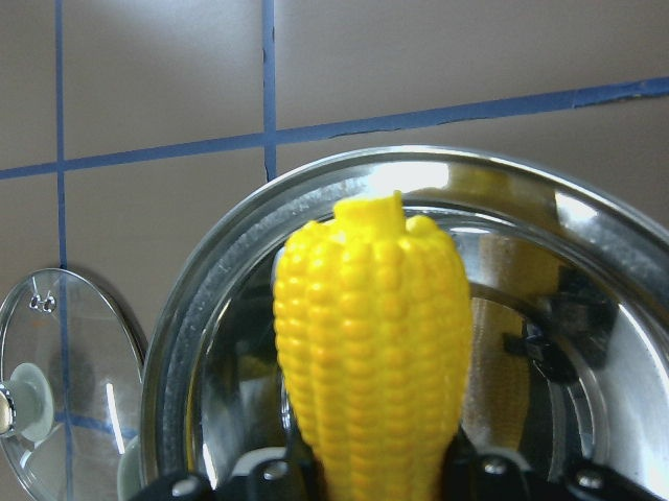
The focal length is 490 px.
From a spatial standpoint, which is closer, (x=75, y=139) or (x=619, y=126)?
(x=619, y=126)

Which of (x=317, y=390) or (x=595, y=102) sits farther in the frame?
(x=595, y=102)

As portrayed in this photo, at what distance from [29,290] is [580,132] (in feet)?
1.64

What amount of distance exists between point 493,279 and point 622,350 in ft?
0.18

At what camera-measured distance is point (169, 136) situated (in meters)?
0.39

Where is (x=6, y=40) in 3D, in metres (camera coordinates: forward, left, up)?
(0.490, 0.335, 0.216)

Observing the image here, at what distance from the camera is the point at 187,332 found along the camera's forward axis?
0.700 ft

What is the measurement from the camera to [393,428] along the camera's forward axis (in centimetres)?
12.5

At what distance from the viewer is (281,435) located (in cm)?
23.8

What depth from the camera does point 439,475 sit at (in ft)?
0.44

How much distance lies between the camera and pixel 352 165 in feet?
0.59

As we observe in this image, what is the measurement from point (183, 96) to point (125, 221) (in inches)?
4.67

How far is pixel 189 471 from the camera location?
4.53 inches

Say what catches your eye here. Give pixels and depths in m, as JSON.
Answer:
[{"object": "corn", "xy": [370, 344], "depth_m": 0.120}]

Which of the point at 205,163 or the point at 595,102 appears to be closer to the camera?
the point at 595,102

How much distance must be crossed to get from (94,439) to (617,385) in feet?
1.42

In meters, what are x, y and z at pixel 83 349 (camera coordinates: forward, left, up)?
(0.445, 0.232, -0.089)

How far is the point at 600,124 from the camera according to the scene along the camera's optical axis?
0.817 ft
